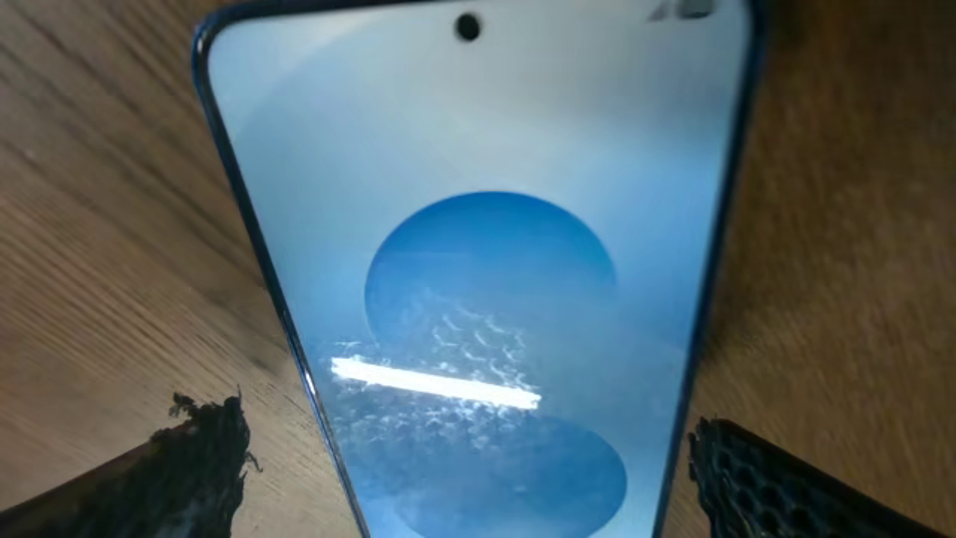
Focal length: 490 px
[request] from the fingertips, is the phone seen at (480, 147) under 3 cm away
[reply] no
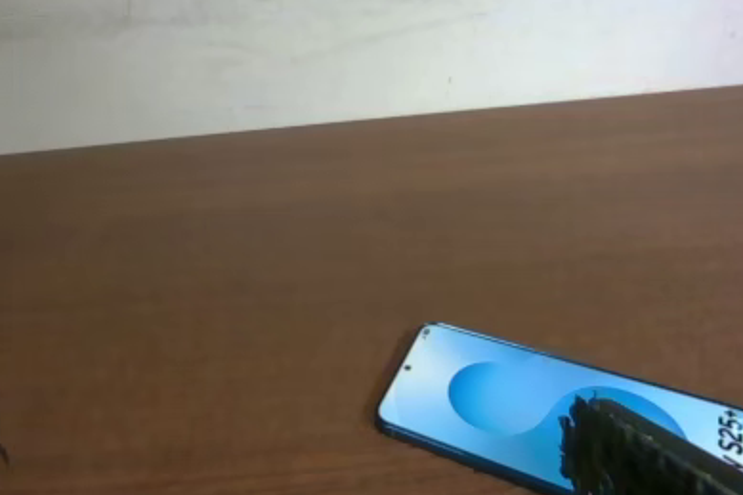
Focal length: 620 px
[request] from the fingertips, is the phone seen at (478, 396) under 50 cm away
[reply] yes
